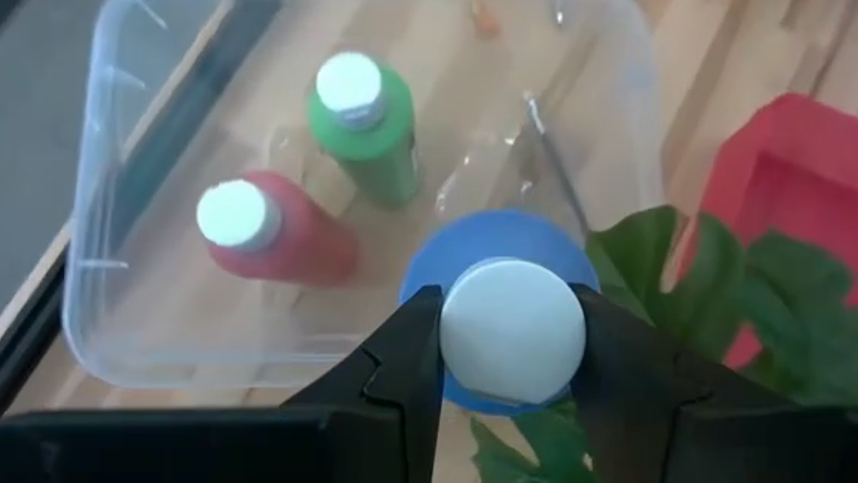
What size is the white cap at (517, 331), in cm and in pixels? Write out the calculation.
Actual size: about 2.7 cm
Endpoints: (443, 313), (585, 348)
Size in the image = sqrt((585 - 443)^2 + (348 - 313)^2) = 146 px
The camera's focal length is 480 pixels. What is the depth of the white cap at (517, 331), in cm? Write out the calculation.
Distance = focal length * actual size / size in the image = 480 * 2.7 / 146 = 8.9 cm
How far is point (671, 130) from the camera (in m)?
0.379
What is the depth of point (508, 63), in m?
0.383
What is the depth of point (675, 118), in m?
0.381
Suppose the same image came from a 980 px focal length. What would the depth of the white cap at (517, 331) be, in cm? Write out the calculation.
Distance = focal length * actual size / size in the image = 980 * 2.7 / 146 = 18.1 cm
